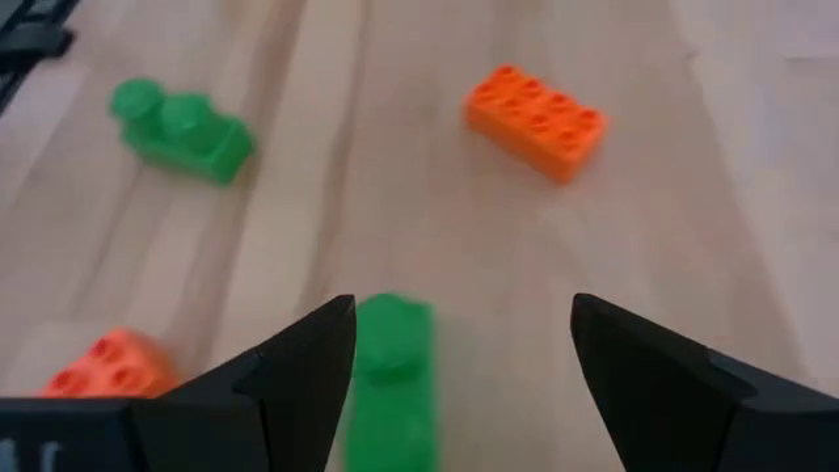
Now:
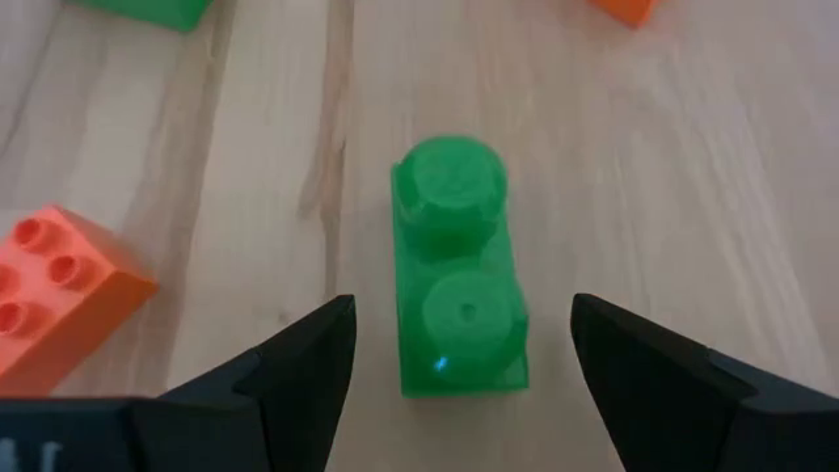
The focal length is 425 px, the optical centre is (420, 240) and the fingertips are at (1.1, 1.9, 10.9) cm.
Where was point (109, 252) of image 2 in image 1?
[153, 363]
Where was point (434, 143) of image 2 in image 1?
[373, 300]
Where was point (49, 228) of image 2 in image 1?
[115, 346]
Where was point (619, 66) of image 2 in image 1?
[547, 216]
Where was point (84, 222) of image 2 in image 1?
[139, 339]
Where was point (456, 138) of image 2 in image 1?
[389, 296]
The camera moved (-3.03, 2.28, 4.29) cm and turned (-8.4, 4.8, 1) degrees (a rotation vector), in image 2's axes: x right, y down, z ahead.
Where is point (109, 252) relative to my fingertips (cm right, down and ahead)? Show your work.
Same point in image 1: (153, 363)
Lens distortion: small
Without the rotation = (153, 363) rotated by (8.4, -4.8, -1) degrees = (112, 308)
Disparity in y = 308 - 252 = 56 px
Pixels from centre = 308 - 240 = 68 px
Depth = (focal length * move down - pixels from centre * move ahead) / disparity = (425 * 2.28 - 68 * 4.29) / 56 = (969 - 291.72) / 56 = 677.28 / 56 = 12.1 cm
Right of the camera: about -9.0 cm
Down from the camera: about 0.4 cm
From the fingertips = (right, down, depth) - fingertips = (-9.0, 0.4, 12.1) - (1.1, 1.9, 10.9) = (-10.1, -1.5, 1.2) cm
Between the fingers? no
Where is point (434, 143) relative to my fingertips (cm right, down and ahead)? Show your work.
Same point in image 1: (373, 300)
Lens distortion: small
Without the rotation = (373, 300) rotated by (8.4, -4.8, -1) degrees = (338, 239)
Disparity in x = 338 - 434 = -96 px
Pixels from centre = 338 - 420 = -82 px
Depth = (focal length * move right - pixels from centre * move ahead) / disparity = (425 * (-3.03) - (-82) * 4.29) / (-96) = (-1287.75 - (-351.78)) / (-96) = -935.97 / (-96) = 9.7 cm
Right of the camera = (x - centre x) * depth / focal length = (434 - 420) * 9.7 / 425 = 0.3 cm
Down from the camera = (y - centre y) * depth / focal length = (143 - 240) * 9.7 / 425 = -2.2 cm
From the fingertips = (right, down, depth) - fingertips = (0.3, -2.2, 9.7) - (1.1, 1.9, 10.9) = (-0.8, -4.1, -1.2) cm
Between the fingers? no
